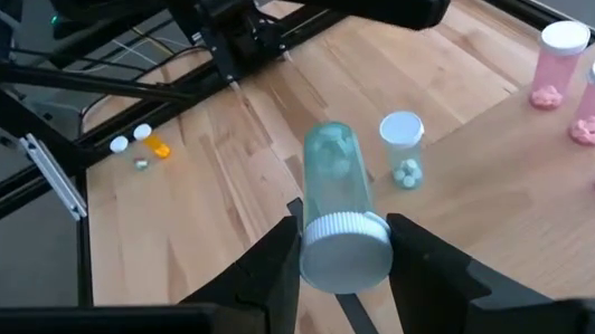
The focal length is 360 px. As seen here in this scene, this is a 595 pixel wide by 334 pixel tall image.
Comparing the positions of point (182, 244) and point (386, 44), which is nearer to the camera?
point (182, 244)

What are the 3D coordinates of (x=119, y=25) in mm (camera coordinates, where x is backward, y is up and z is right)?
(-854, 330, -414)

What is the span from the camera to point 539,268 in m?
0.21

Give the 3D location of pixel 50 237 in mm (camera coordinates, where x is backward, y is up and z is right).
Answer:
(-1849, -354, -1234)

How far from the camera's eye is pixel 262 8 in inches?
30.07

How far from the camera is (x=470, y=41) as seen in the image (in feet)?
1.73

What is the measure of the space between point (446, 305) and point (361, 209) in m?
0.04

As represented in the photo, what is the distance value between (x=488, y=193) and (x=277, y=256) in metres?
0.22

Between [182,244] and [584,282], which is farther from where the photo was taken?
[182,244]

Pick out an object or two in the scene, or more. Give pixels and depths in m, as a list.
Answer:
- pale bottle [338, 206]: 0.106 m

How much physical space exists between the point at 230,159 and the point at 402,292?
48.7 centimetres

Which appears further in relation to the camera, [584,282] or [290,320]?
[584,282]

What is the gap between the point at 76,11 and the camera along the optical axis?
4.77 inches

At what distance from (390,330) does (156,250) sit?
380mm

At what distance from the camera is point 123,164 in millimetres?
632

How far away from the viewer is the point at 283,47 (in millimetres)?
643

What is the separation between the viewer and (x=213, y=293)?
6.2 cm

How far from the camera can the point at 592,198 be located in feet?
0.73
